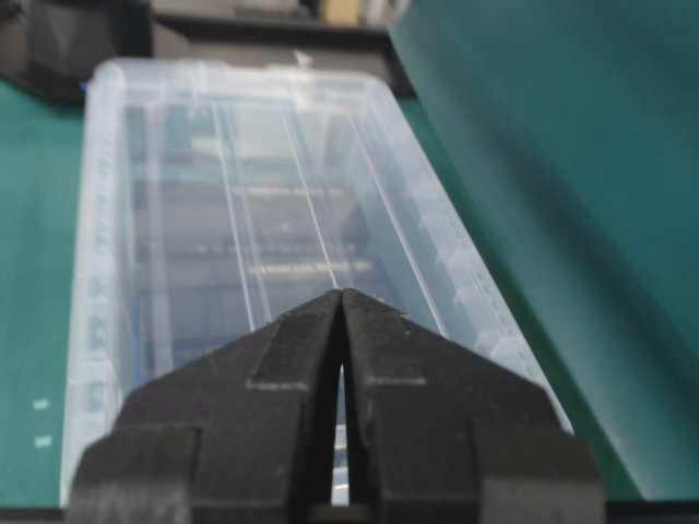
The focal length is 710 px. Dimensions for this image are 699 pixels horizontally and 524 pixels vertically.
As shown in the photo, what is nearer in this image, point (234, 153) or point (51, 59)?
point (234, 153)

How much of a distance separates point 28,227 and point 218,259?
0.231 m

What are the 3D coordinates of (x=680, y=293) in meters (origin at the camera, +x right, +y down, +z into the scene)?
(0.229, 0.014, 0.484)

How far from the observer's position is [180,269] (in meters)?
0.404

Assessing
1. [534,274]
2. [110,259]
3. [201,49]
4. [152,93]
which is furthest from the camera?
[201,49]

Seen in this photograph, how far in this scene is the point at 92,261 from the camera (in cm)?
31.5

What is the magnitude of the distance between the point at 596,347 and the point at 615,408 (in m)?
0.049

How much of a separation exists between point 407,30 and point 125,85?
538 mm

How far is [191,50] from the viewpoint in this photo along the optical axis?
2.841ft

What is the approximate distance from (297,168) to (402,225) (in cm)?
10.5

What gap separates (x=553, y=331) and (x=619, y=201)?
0.376 ft

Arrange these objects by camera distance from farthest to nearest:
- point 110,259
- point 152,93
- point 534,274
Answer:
point 534,274 > point 152,93 > point 110,259

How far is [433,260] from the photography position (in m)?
0.390

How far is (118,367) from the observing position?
282 millimetres

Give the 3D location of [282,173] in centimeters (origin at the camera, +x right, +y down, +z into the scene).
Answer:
(-4.3, -6.8, 48.9)

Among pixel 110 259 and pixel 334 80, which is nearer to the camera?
pixel 110 259

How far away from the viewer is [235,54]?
879mm

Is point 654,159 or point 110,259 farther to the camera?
point 654,159

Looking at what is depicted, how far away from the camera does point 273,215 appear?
17.86 inches

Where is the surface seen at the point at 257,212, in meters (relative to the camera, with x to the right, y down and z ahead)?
(-0.056, -0.038, 0.454)

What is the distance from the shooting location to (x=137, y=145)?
1.501 feet

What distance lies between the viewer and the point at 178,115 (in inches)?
18.09

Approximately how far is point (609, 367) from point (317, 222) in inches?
9.60
